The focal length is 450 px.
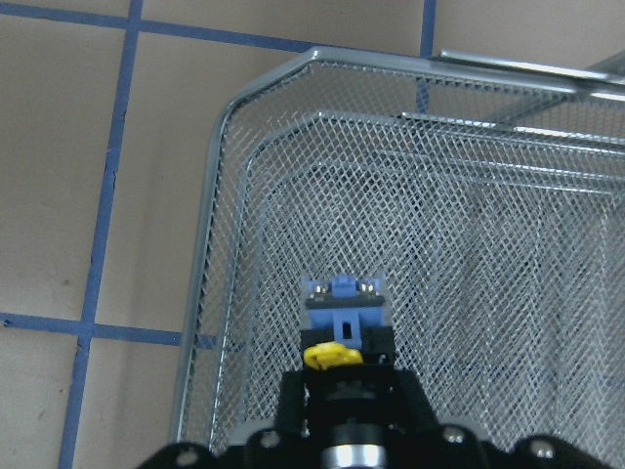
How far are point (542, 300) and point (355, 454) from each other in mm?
271

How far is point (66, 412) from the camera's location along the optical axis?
0.324 m

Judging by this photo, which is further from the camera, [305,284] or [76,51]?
[76,51]

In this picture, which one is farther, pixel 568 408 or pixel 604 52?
pixel 604 52

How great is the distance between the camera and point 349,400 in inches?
5.30

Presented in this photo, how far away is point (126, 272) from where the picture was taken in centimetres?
33.6

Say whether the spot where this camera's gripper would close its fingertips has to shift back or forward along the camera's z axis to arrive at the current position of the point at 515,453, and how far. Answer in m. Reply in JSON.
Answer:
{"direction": "back", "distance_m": 0.054}

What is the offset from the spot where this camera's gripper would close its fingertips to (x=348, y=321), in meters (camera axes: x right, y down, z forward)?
(0.000, -0.028, 0.001)

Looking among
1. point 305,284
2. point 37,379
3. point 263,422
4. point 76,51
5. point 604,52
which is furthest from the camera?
point 604,52

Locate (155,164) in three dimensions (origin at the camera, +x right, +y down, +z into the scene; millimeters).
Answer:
(-124, -51, 346)

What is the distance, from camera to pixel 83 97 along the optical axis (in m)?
0.348

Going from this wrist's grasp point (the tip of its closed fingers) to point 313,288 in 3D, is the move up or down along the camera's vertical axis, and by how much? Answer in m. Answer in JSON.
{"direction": "up", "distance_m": 0.038}

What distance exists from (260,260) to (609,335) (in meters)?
0.272

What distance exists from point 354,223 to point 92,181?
0.202 metres

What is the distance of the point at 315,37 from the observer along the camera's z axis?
364mm

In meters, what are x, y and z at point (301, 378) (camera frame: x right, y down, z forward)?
(-0.006, 0.049, 0.149)

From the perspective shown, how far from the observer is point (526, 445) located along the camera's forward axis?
0.106 metres

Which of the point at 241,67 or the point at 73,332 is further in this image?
the point at 241,67

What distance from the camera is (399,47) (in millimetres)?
367

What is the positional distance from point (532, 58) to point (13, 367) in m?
0.469

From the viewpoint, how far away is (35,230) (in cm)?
33.5

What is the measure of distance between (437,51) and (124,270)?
11.83 inches

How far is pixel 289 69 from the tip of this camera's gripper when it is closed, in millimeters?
124

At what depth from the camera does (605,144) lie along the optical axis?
0.242m

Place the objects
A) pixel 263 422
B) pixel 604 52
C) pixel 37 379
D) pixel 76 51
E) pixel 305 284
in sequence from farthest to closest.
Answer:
pixel 604 52 > pixel 76 51 > pixel 37 379 > pixel 305 284 > pixel 263 422

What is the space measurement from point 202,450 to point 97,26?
35.8cm

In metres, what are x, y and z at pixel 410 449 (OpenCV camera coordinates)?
(0.026, 0.061, 0.126)
